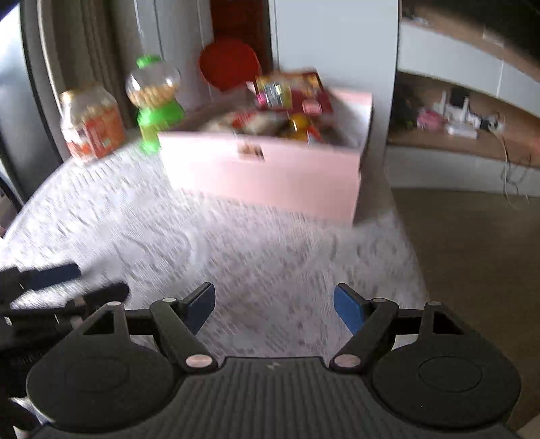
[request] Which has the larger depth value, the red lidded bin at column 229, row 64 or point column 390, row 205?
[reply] The red lidded bin at column 229, row 64 is the more distant one.
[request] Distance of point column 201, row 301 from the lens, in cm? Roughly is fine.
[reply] It's 11 centimeters away.
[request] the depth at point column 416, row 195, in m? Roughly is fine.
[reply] About 1.08 meters.
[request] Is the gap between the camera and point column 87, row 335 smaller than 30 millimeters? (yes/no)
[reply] No.
